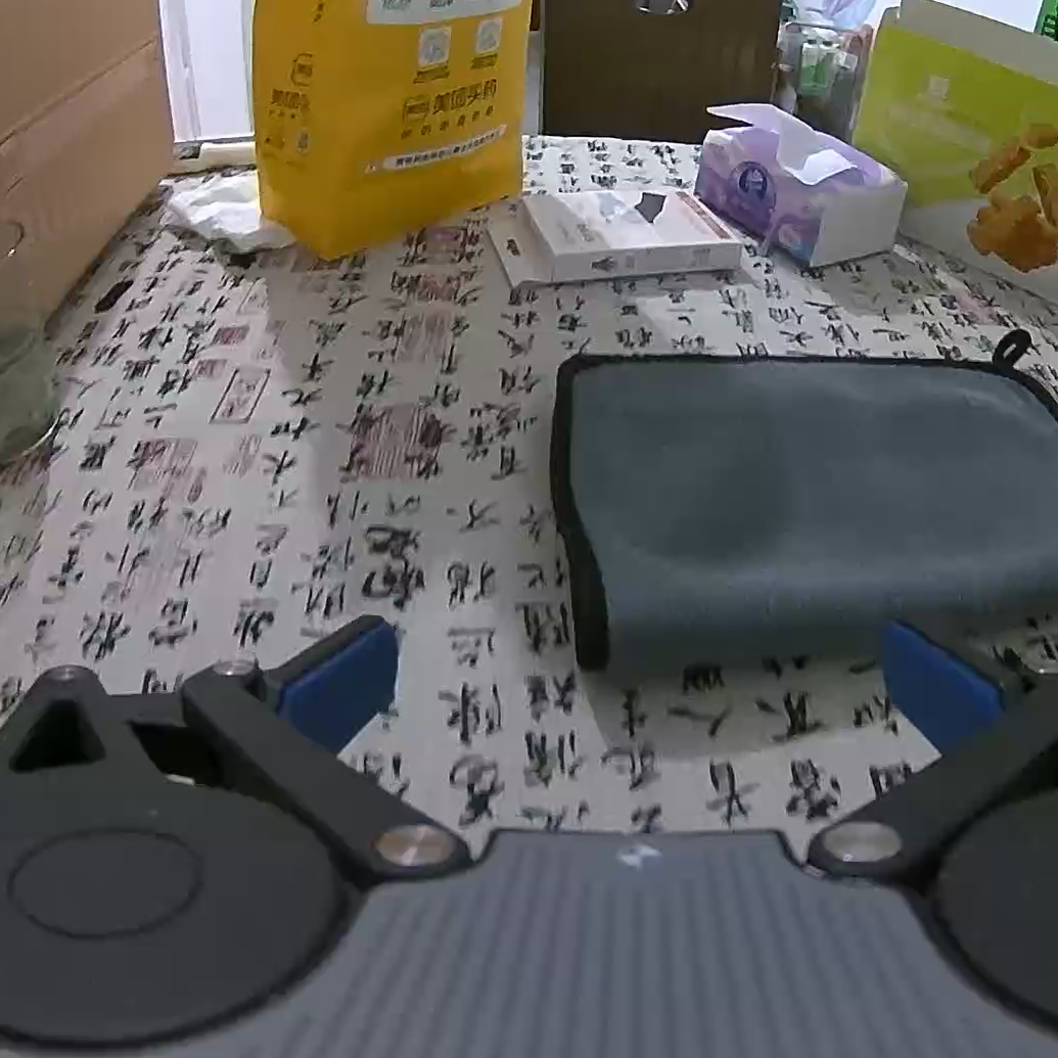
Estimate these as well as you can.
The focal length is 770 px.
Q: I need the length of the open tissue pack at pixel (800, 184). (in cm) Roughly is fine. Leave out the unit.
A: 17
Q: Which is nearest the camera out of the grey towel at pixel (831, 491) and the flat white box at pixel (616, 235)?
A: grey towel
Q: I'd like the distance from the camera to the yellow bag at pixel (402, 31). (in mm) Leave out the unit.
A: 383
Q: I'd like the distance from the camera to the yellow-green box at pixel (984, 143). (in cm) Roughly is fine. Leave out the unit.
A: 51
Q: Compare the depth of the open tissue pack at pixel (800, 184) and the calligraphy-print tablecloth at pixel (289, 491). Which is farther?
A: open tissue pack
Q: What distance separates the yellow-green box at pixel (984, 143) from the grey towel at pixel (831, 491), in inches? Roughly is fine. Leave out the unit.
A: 14
